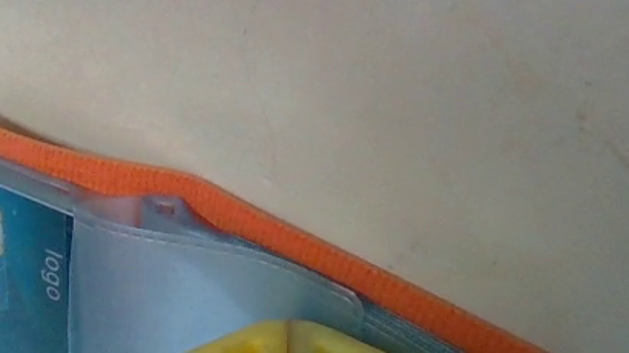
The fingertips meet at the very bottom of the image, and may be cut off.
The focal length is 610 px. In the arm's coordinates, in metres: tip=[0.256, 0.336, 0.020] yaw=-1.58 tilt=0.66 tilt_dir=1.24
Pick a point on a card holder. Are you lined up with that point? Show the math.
Card holder: pixel (405, 298)
Where the gripper would land if lowered vertically: (313, 329)
Offset right in the picture ≈ 0.017 m
Offset up in the picture ≈ 0.012 m
Picture right, in the arm's axes = (cos(yaw), sin(yaw)) = (cos(-1.58), sin(-1.58)) = (-0.009, -1.000)
Picture up, in the arm's axes = (-sin(yaw), cos(yaw)) = (1.000, -0.009)
Move = offset right · picture right + offset up · picture up = 0.017 · (-0.009, -1.000) + 0.012 · (1.000, -0.009) = (0.012, -0.017) m
New position = tip + move = (0.256, 0.336) + (0.012, -0.017) = (0.268, 0.319) m
Distance to move = √(0.012² + (-0.017)²) = 0.021 m
Lined up (within 0.02 m)? 0.021 ≥ 0.02, so no
